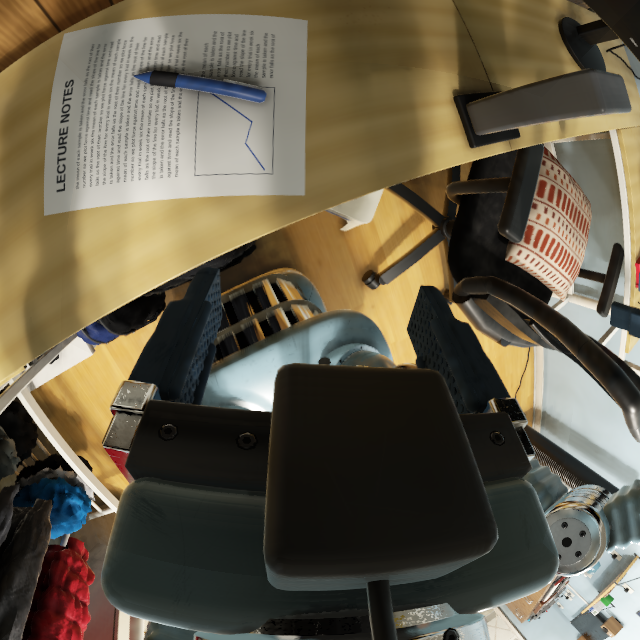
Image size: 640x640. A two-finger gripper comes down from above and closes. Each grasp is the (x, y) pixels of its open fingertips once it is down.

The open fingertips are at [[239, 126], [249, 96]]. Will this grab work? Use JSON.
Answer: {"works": false, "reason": "finger_hits_object"}

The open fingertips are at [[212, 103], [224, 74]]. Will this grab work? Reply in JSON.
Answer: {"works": true}

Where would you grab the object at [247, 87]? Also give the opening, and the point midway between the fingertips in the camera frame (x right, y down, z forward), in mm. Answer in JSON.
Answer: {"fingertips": [[193, 101], [203, 71]], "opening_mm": 36, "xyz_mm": [-121, -232, 253]}

